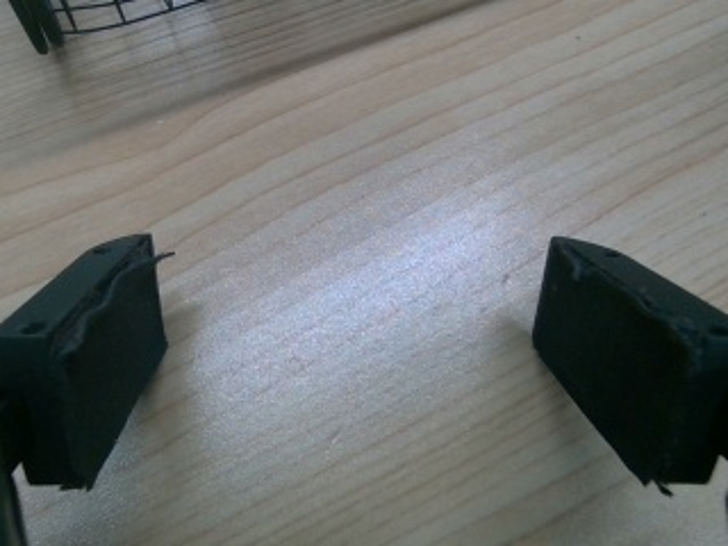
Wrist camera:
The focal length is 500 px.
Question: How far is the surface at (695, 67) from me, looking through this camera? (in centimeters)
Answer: 14.9 centimeters.

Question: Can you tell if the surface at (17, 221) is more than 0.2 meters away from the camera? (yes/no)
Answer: no

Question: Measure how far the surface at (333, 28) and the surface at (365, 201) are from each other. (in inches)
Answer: roughly 2.4 inches

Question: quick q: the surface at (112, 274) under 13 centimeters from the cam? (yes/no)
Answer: yes

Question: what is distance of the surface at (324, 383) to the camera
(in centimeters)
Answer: I'd say 10.2 centimeters.

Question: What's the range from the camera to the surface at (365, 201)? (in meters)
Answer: Around 0.121 meters.

